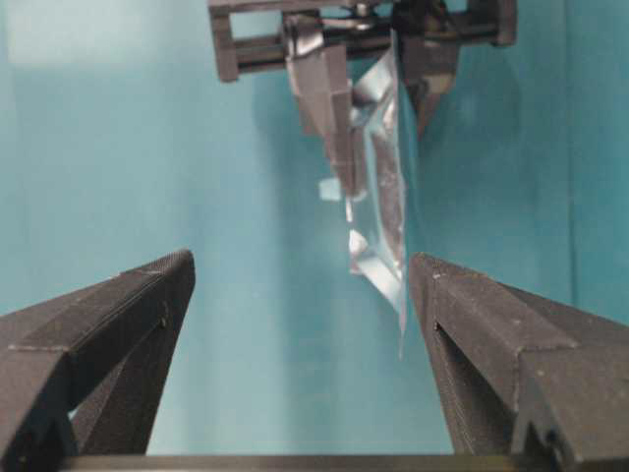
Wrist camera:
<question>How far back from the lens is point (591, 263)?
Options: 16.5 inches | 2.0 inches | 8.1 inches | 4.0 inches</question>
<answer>16.5 inches</answer>
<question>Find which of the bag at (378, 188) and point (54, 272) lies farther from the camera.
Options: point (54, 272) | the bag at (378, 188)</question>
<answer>point (54, 272)</answer>
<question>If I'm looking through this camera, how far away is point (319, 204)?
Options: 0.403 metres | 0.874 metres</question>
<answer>0.403 metres</answer>
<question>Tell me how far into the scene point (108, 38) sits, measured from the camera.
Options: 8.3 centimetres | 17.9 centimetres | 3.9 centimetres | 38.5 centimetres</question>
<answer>38.5 centimetres</answer>
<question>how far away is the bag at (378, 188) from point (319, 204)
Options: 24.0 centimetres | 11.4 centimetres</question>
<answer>11.4 centimetres</answer>
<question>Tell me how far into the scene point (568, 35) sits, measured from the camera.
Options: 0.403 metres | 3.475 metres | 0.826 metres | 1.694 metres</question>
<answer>0.403 metres</answer>
